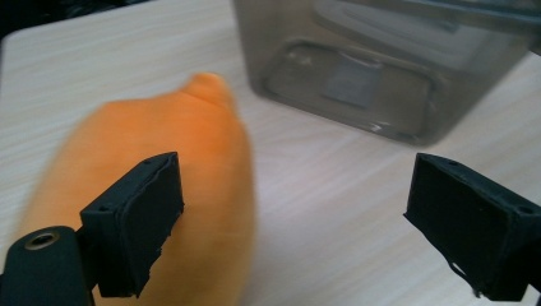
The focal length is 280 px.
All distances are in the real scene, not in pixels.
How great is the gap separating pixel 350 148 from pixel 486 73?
203 millimetres

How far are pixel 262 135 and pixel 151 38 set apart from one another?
0.229 m

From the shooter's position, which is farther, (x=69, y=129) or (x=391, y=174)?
(x=69, y=129)

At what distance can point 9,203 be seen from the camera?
222 mm

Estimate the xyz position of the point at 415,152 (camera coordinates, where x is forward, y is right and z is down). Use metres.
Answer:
(0.250, 0.131, -0.001)

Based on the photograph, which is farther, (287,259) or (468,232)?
(287,259)

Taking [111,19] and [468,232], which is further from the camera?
[111,19]

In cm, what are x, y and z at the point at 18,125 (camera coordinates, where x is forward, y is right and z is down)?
(27.4, -25.1, -2.7)

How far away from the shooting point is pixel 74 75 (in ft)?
1.054

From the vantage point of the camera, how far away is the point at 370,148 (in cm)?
25.2

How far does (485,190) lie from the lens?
6.6cm

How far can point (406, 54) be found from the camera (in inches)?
13.34

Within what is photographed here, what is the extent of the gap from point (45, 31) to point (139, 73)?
0.187 meters

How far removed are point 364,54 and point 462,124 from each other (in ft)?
0.454

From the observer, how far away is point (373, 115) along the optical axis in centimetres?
27.8

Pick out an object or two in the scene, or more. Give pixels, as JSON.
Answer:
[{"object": "orange cloth", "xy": [207, 152]}]

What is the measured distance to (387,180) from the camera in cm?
23.2

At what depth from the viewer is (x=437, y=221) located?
80 millimetres
